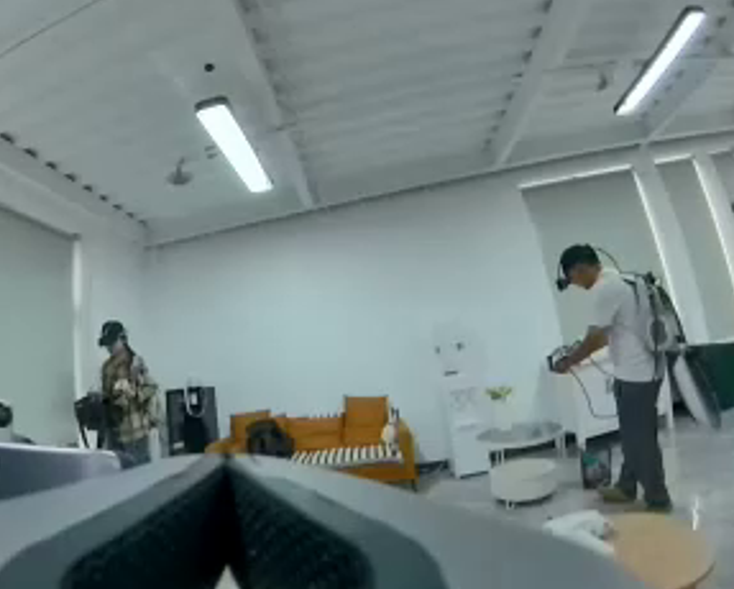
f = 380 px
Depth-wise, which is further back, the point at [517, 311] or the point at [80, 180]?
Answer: the point at [517, 311]
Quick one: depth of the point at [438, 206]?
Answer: 4.06 metres
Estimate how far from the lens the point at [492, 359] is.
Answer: 3.76 metres
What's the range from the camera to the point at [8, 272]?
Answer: 2.03 metres
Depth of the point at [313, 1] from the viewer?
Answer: 1.73 metres
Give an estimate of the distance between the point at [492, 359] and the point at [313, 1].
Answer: 3.25 metres
